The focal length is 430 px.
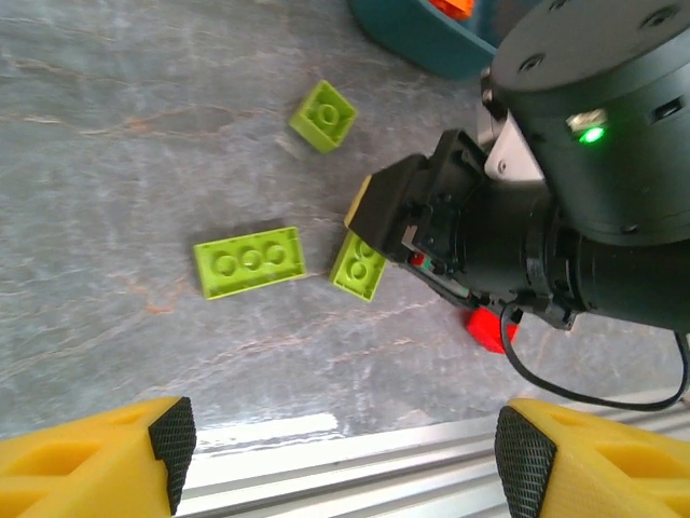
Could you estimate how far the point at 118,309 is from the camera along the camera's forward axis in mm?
224

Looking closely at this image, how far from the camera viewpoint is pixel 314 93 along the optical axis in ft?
0.873

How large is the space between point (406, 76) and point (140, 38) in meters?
0.198

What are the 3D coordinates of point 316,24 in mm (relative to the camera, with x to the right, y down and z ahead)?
(-16, -166, 297)

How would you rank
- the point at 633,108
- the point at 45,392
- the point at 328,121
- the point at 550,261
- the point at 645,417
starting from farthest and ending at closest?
the point at 645,417 > the point at 328,121 > the point at 45,392 > the point at 550,261 > the point at 633,108

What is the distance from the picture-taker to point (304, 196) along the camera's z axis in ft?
0.941

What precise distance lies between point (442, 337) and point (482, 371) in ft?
0.198

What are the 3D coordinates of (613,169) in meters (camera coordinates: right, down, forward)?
(0.070, -0.023, 0.107)

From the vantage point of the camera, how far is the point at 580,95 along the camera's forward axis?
0.315 feet

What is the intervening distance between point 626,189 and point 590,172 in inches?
0.40

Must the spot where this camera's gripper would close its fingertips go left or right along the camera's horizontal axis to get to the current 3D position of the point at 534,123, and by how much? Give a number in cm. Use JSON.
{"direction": "right", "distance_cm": 5.0}

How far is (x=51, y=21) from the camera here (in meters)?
0.212

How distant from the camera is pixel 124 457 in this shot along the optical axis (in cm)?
6.6

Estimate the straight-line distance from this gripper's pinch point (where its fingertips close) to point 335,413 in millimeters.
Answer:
212

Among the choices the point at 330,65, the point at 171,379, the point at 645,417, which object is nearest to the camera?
the point at 171,379

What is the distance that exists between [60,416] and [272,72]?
232mm

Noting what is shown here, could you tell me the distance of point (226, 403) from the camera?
25.3 cm

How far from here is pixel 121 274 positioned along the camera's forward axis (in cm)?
22.5

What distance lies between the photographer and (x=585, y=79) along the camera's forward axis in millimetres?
93

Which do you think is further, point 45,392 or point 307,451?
point 307,451

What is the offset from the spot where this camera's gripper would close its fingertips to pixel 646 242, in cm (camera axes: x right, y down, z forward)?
(8.7, -4.0, 2.7)

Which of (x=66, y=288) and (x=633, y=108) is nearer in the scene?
(x=633, y=108)

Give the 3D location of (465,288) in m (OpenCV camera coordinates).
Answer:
(0.065, 0.015, 0.220)

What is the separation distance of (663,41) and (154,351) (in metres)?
0.242

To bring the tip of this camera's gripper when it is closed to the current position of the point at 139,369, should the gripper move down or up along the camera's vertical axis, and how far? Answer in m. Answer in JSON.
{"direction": "down", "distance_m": 0.025}

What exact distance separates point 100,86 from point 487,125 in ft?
0.682

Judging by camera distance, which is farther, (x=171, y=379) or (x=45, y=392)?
(x=171, y=379)
